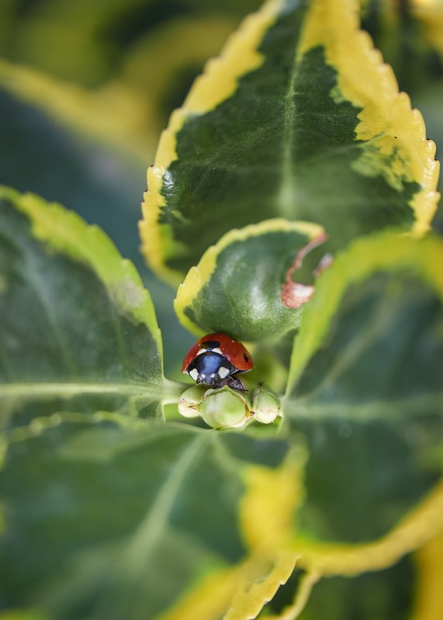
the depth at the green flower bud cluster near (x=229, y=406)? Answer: 7.8 cm
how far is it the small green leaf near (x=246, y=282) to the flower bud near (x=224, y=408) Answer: 1.1 cm
